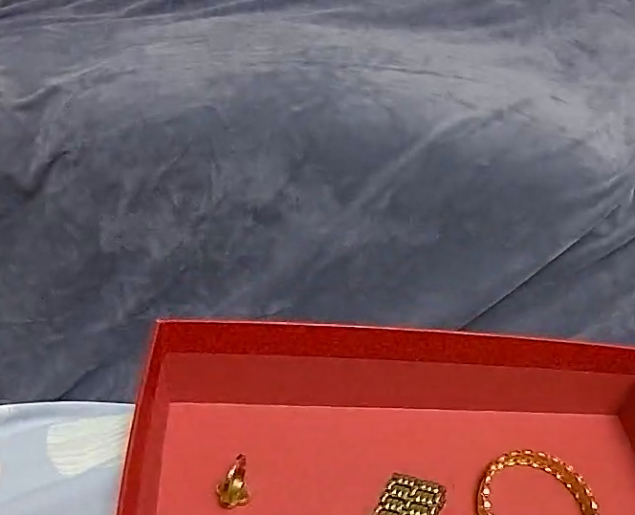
point x=477, y=445 camera distance (meters): 0.255
far object point x=576, y=193 vs point x=628, y=27: point x=628, y=27
depth at point x=230, y=448 (meters): 0.242
sensor-to-point x=302, y=228 distance (meters): 0.643
point x=218, y=487 observed depth (meters): 0.223
Euclidean point x=576, y=193–point x=628, y=27 (meters): 0.541
camera-to-point x=481, y=32 distance (meters): 0.891
